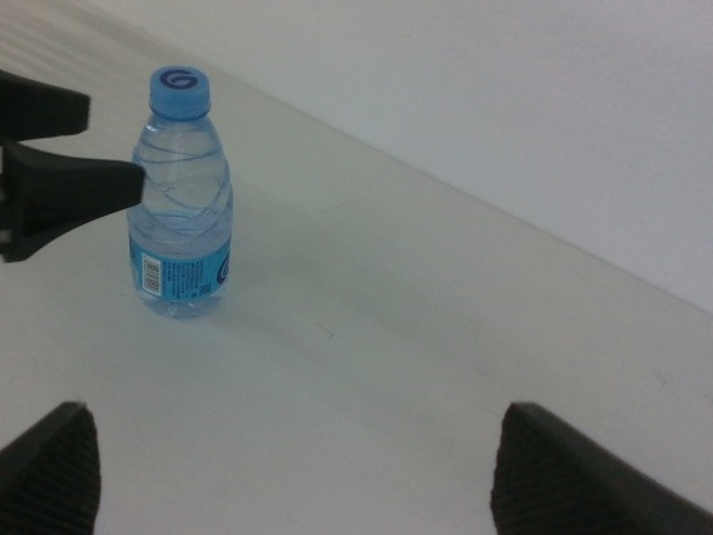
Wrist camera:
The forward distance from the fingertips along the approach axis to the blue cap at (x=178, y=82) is 0.258 metres.
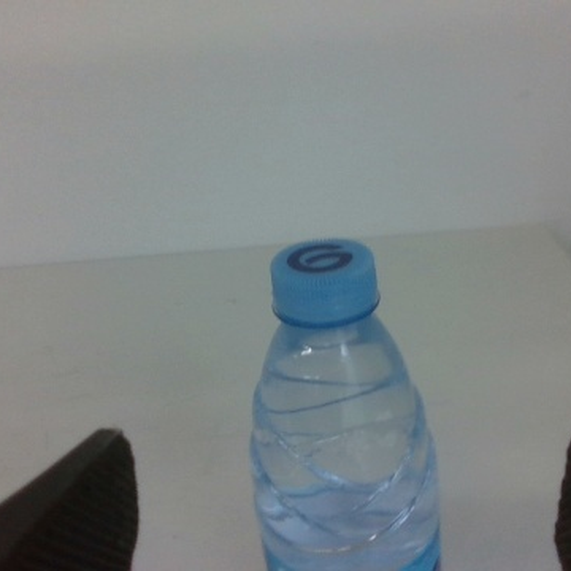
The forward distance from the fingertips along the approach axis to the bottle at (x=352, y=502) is 0.081 metres.
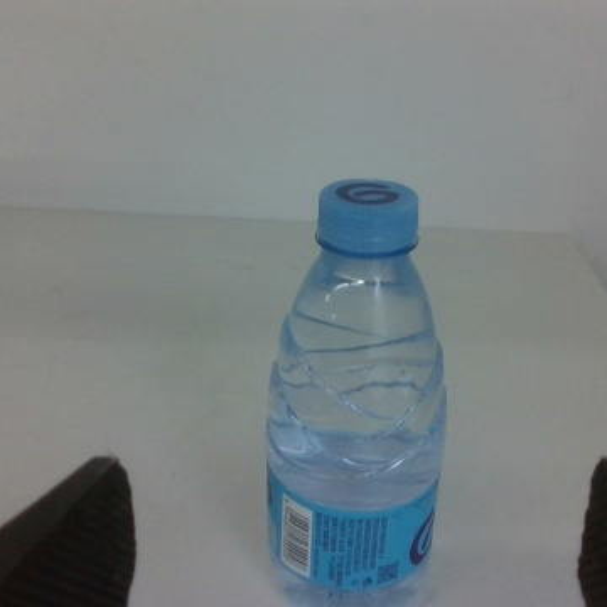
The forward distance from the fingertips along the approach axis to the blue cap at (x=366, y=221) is 0.118 metres.
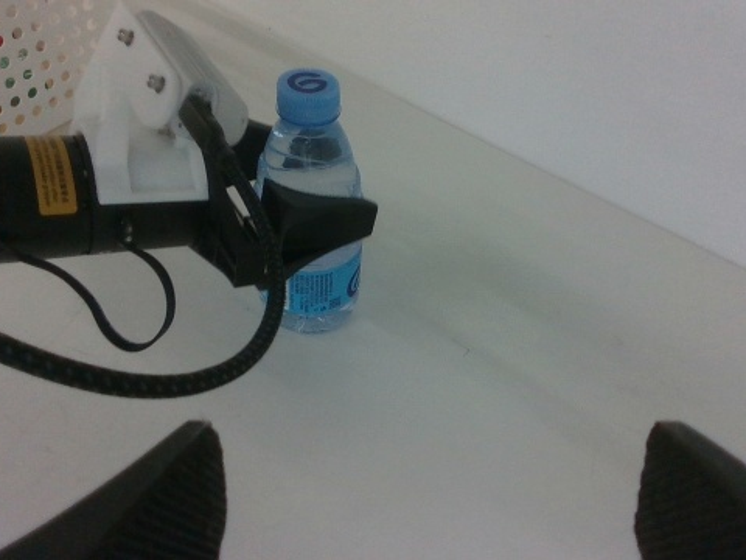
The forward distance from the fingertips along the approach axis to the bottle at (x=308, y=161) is 0.255 metres.
